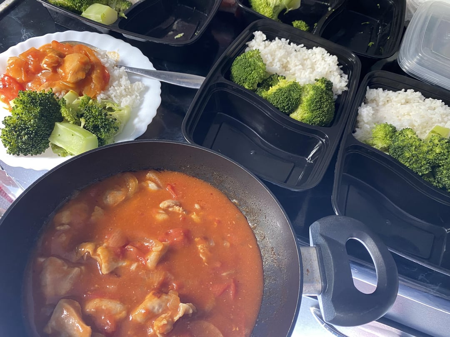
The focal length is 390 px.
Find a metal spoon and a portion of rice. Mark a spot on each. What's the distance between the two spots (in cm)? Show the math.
Metal spoon: at (158, 73), depth ≈ 41.0 cm
Portion of rice: at (299, 62), depth ≈ 42.8 cm
Difference in the image plane ≈ 15.4 cm
Depth difference = 42.8 − 41.0 = 1.8 cm
Distance = √(difference in the image plane² + depth difference²) = √(15.4² + 1.8²) = 15.5 cm
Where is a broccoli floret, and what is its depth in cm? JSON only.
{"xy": [97, 120], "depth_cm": 36.3}
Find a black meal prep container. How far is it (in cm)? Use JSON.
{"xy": [263, 122], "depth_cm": 41.2}
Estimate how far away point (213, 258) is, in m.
0.303
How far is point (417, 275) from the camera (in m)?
0.362
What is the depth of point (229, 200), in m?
0.332
